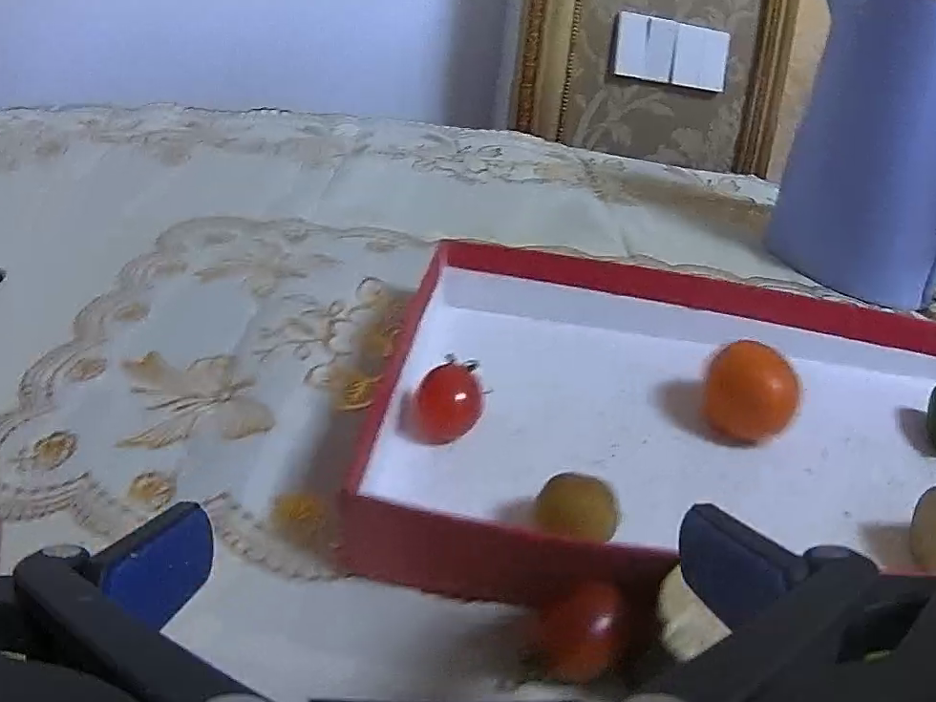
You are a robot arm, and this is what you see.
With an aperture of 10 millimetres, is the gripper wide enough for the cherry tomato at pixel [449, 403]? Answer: No
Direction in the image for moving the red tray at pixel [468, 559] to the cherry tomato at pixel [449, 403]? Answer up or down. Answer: Up
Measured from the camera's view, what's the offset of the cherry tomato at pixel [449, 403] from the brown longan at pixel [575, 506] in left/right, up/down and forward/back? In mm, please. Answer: 37 millimetres to the left, 27 millimetres up and 47 millimetres forward
